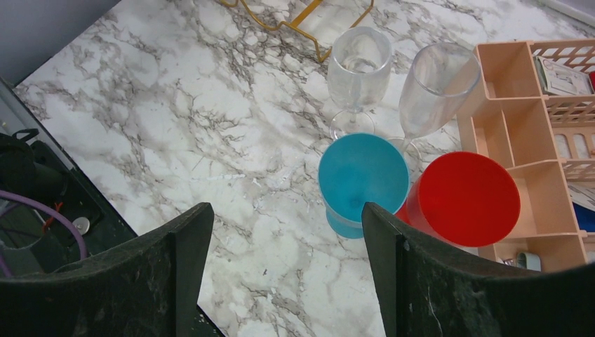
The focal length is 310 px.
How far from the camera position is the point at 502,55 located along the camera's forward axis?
0.407 meters

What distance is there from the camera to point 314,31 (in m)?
0.534

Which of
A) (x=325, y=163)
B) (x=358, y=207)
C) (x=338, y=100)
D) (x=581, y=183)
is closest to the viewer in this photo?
(x=325, y=163)

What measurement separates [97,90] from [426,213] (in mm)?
582

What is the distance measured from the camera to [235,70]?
52.5 centimetres

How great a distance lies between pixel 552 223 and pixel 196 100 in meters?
0.525

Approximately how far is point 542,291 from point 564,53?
51.9 centimetres

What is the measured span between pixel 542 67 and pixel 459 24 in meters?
0.172

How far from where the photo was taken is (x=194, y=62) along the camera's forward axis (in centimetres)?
54.0

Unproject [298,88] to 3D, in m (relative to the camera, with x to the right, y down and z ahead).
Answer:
(-0.001, -0.135, 0.500)

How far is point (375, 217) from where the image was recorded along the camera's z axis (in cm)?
12.4

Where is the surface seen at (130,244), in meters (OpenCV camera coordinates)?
(-0.052, 0.023, 0.093)

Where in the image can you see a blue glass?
(364,175)

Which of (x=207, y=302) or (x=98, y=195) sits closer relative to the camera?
(x=207, y=302)

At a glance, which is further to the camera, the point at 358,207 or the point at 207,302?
the point at 207,302

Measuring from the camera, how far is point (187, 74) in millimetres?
534

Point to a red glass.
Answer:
(466, 196)

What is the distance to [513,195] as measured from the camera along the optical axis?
254 mm

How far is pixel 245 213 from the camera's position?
44.2 centimetres
